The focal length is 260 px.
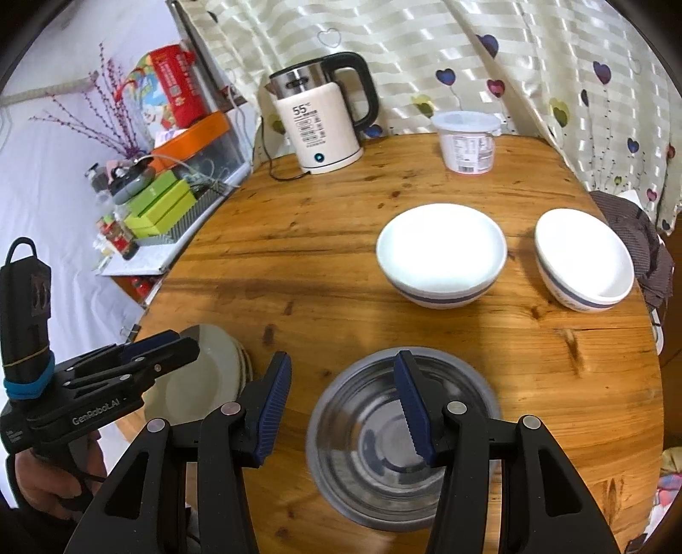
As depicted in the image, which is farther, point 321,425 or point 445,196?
point 445,196

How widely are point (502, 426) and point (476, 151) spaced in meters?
0.387

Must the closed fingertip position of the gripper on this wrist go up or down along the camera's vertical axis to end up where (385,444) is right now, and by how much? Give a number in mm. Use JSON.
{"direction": "down", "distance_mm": 81}

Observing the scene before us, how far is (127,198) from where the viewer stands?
50.3cm

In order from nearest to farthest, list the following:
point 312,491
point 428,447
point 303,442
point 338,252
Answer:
point 428,447 < point 312,491 < point 303,442 < point 338,252

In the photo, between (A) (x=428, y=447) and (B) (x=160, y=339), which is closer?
(A) (x=428, y=447)

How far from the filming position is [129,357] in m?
0.156

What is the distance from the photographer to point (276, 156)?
70.5 centimetres

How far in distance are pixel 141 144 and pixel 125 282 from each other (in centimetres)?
61.4

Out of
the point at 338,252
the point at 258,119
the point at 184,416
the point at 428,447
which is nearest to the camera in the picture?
the point at 428,447

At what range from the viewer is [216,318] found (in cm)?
32.3

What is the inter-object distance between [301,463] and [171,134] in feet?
2.697

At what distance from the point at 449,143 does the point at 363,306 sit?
0.953 feet

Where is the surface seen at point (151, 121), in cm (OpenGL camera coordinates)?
(-57.1, 50.9, -51.5)

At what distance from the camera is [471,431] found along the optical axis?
62 millimetres

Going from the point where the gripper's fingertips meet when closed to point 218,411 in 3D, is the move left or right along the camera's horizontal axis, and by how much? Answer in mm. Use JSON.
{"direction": "left", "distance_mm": 41}

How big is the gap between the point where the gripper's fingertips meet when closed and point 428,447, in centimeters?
7.0

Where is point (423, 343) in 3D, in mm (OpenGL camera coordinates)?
(74, -48, -220)

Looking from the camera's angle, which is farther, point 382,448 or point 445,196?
point 445,196

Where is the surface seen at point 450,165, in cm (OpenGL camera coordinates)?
(18.2, 20.6, -37.2)

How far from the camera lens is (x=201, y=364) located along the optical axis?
0.266 meters

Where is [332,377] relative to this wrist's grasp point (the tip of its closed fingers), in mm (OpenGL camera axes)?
(-8, -43, -97)

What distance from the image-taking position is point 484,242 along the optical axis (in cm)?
20.7

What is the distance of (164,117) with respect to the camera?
511 mm

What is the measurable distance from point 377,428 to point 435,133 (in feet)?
2.017

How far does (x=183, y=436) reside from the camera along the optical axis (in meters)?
0.064

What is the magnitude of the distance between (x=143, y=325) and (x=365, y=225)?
16.70 inches
